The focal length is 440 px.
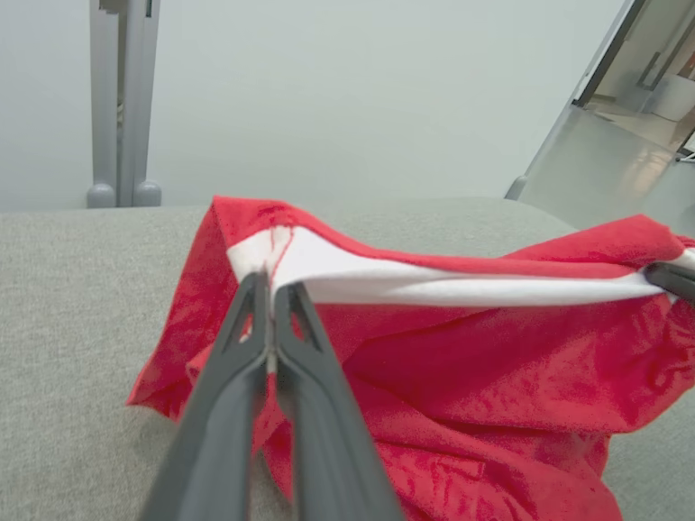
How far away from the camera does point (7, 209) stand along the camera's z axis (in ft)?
1.699

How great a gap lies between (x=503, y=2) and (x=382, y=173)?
35.2cm

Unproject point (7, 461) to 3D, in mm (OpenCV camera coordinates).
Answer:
(-139, 85, 156)

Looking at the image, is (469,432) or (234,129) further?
(234,129)

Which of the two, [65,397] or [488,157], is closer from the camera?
[65,397]

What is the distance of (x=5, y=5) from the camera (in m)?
0.402

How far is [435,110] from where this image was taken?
891 mm

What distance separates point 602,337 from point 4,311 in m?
0.307

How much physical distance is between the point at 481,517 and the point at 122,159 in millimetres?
591

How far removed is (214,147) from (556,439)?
1.901 feet

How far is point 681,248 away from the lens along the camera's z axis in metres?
0.223

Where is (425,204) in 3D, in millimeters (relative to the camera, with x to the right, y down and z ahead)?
(87, -65, 540)

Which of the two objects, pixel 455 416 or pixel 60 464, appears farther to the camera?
pixel 455 416

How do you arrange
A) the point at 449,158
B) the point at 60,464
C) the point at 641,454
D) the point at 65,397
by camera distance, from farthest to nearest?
the point at 449,158, the point at 641,454, the point at 65,397, the point at 60,464

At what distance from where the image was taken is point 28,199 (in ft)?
1.732

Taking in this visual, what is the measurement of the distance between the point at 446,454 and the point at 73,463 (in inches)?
6.73

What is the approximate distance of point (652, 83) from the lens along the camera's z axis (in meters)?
4.167

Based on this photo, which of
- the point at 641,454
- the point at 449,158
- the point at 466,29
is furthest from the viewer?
the point at 449,158

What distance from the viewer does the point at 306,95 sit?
2.288ft

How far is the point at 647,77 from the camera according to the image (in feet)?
13.660

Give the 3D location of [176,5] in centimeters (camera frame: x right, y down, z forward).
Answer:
(-20.6, -31.4, 50.9)

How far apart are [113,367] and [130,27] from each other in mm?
465

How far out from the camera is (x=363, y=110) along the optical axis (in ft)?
2.583
